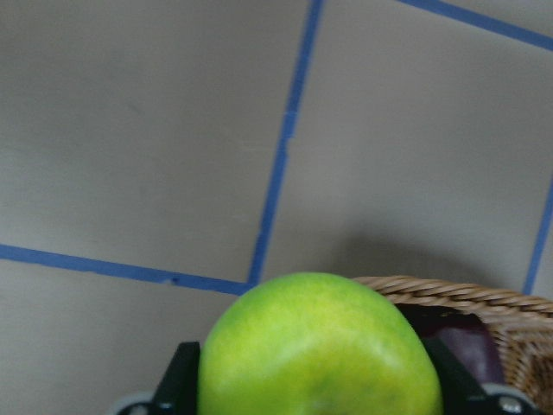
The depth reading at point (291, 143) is 30.0 centimeters.
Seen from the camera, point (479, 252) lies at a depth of 33.7 centimeters.
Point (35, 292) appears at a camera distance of 28.4 centimeters.
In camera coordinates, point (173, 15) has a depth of 27.5 centimeters.
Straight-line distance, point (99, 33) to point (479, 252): 33.6 centimeters.
